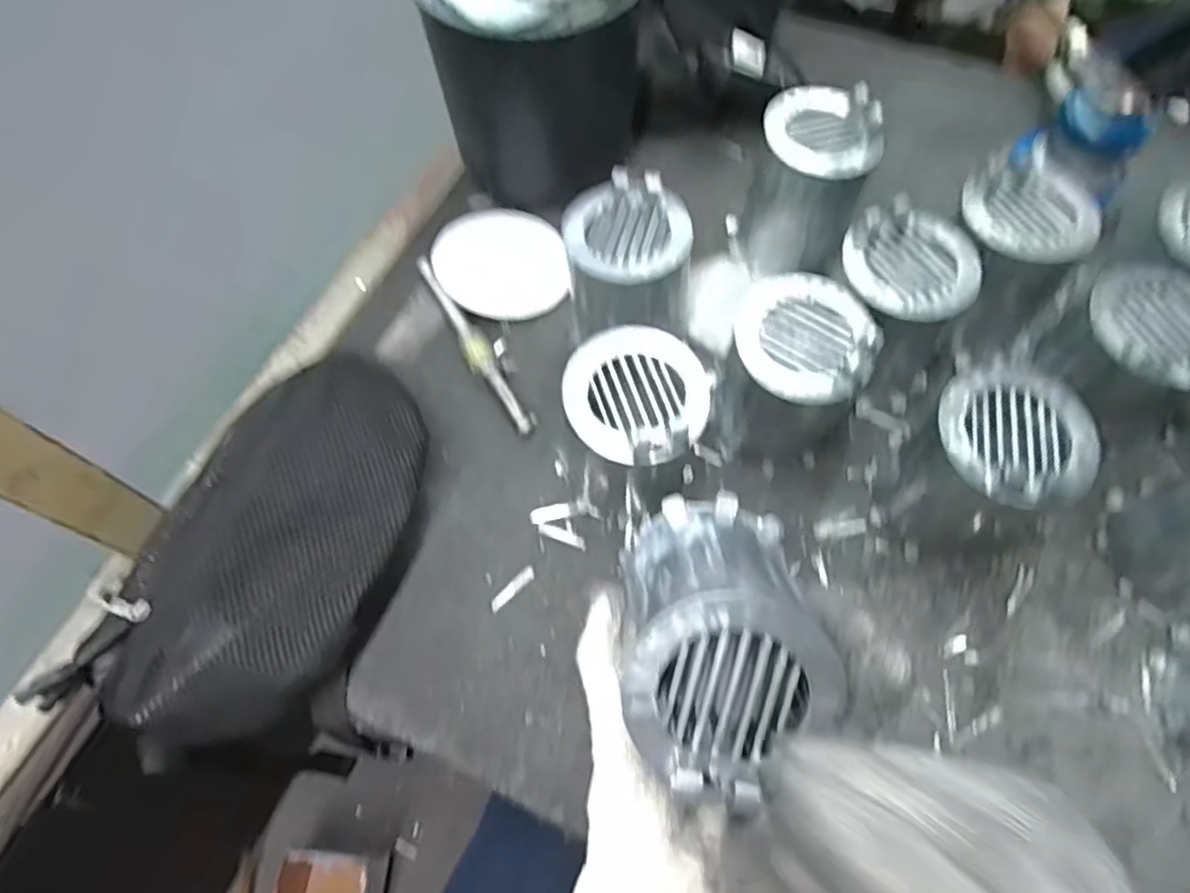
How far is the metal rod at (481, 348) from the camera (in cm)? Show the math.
Endpoints: (423, 256), (526, 436)
Real size ≈ 16.7 cm
Size in pixels = √((526 - 423)² + (436 - 256)²) = 207 px
Focal length ≈ 660 px
Distance = focal length × real size / size in pixels = 660 × 16.7 / 207 = 53.2 cm
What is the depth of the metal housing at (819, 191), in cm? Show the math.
Endpoints: (833, 86), (788, 272)
Real size ≈ 15.6 cm
Size in pixels = √((833 - 788)² + (272 - 86)²) = 191 px
Distance = focal length × real size / size in pixels = 660 × 15.6 / 191 = 53.9 cm
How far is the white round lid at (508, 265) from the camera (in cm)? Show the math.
Endpoints: (429, 261), (568, 261)
Real size ≈ 12.2 cm
Size in pixels = 568 - 429 = 139 px
Distance = focal length × real size / size in pixels = 660 × 12.2 / 139 = 57.9 cm
